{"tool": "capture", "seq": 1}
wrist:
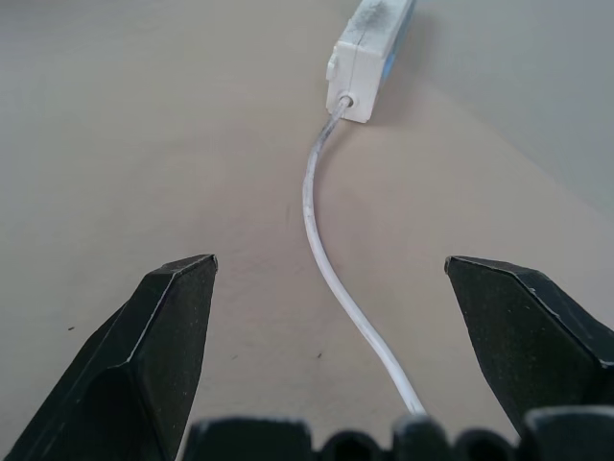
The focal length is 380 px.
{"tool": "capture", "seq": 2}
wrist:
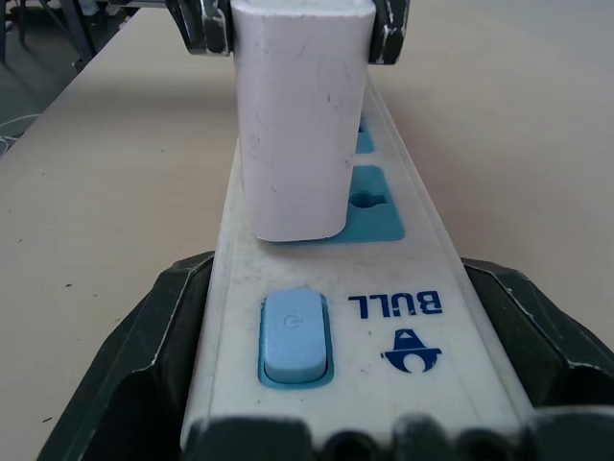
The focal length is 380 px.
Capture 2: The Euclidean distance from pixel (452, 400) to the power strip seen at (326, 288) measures 30 mm.
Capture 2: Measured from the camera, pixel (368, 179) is 106 mm away.
